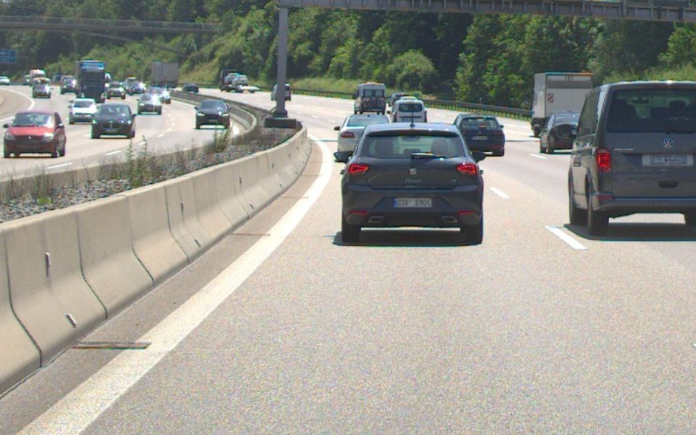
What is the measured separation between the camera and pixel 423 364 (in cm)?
1535

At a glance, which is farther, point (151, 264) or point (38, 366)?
point (151, 264)

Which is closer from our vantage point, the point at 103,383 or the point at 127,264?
the point at 103,383

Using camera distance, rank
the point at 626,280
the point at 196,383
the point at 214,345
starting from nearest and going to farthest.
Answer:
the point at 196,383 → the point at 214,345 → the point at 626,280

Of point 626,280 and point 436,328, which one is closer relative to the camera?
point 436,328

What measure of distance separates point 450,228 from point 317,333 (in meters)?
11.6

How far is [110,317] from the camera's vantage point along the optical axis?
17.8m

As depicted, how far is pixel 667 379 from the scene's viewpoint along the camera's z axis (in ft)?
47.7

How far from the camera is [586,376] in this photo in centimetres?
1472

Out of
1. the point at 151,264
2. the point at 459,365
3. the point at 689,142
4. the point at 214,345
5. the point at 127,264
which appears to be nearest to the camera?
the point at 459,365

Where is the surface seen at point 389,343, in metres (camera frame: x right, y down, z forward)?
(0.27, 0.83, 16.90)

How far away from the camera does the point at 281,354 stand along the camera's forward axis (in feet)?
52.6

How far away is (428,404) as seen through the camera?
1338 centimetres

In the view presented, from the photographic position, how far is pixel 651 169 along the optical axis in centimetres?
3021

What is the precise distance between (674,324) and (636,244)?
36.1ft

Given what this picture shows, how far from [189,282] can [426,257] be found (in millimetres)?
4457

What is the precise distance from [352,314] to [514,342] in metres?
2.35

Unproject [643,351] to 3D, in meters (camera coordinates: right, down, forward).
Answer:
(1.91, 0.86, 16.31)

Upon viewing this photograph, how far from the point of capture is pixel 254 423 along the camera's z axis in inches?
492

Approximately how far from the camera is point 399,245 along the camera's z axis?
28497 mm

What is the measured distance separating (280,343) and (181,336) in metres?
0.85

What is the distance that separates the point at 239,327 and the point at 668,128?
13197 mm

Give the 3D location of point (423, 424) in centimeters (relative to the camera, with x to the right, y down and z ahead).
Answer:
(37, 101, 1244)
